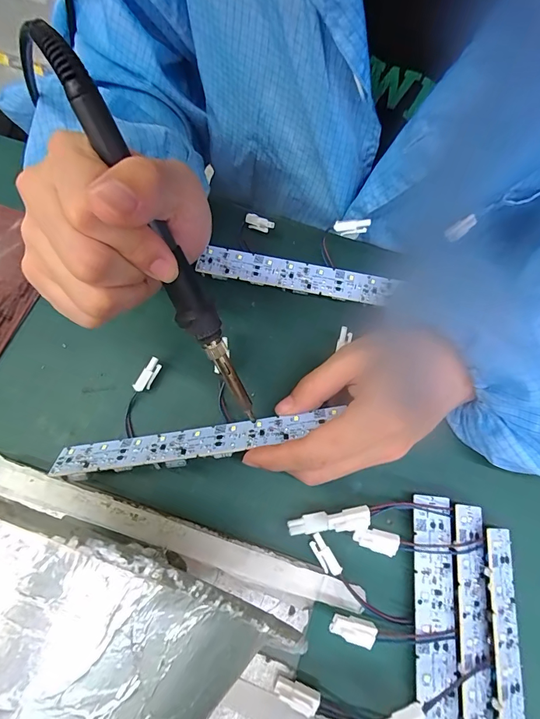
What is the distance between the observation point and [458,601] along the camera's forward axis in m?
0.221

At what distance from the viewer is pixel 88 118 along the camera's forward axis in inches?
5.94

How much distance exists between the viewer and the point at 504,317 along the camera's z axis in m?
0.244

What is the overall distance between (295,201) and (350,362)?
0.636ft

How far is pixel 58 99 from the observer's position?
228 mm

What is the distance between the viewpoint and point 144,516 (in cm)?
24.3

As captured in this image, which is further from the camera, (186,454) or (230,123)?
(230,123)

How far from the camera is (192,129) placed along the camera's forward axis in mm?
351

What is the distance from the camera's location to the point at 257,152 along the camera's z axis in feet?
1.078

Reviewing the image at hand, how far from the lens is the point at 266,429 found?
0.234 meters

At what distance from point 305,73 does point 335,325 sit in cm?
16.7

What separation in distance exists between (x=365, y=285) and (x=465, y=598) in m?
0.212

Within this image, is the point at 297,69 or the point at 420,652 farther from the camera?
the point at 297,69

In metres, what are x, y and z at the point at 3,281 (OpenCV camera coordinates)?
(-0.210, -0.061, 0.298)

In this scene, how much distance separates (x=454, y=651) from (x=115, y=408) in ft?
0.848

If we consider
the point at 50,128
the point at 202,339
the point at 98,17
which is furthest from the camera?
the point at 98,17

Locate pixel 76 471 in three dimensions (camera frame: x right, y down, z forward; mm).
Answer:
(-122, 71, 239)

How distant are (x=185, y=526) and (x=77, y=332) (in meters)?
0.163

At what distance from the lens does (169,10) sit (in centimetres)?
27.5

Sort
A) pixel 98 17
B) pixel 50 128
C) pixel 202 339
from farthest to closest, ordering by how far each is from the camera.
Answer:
pixel 98 17 > pixel 50 128 > pixel 202 339

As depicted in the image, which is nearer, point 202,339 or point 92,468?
point 202,339

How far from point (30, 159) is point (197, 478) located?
0.744 ft

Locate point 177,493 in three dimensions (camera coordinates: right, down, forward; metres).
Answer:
(-0.061, 0.089, 0.251)
